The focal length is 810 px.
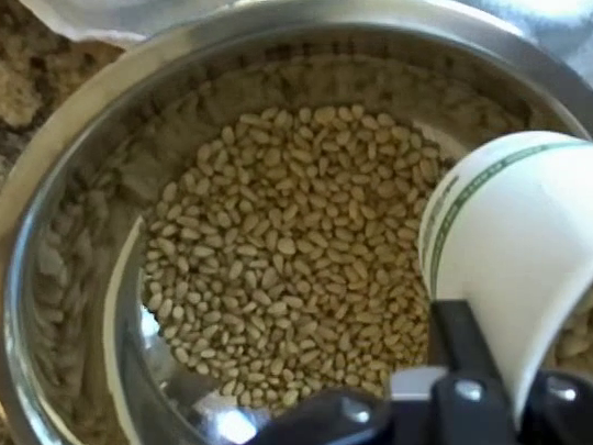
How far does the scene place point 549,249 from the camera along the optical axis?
0.461 ft

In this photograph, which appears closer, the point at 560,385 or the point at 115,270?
the point at 560,385

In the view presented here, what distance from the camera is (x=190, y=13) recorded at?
30.2 cm

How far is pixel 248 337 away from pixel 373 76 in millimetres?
131

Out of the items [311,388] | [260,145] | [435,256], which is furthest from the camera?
[311,388]

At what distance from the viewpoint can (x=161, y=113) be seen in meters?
0.29

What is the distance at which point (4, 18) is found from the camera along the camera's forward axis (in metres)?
0.31

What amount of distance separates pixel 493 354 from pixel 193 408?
241 millimetres

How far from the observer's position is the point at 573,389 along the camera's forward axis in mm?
125

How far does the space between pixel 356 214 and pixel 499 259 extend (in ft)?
0.61

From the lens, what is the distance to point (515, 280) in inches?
5.73

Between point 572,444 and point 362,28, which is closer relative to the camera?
point 572,444

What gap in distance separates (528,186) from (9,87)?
0.23 m

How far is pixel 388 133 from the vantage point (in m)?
0.33

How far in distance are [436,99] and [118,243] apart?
0.14 m

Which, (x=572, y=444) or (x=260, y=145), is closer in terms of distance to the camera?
(x=572, y=444)

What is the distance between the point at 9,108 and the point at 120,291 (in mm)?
85

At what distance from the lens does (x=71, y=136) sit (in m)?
0.25

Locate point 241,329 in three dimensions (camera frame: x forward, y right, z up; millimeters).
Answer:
(355, -24, -47)

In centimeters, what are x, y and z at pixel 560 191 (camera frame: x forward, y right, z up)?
(15.5, 5.1, 0.6)

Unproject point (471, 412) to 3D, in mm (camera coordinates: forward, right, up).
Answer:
(117, 26, -28)

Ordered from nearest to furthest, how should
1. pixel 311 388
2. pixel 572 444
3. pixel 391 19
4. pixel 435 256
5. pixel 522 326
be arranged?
pixel 572 444
pixel 522 326
pixel 435 256
pixel 391 19
pixel 311 388

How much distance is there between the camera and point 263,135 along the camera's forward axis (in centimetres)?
32.6
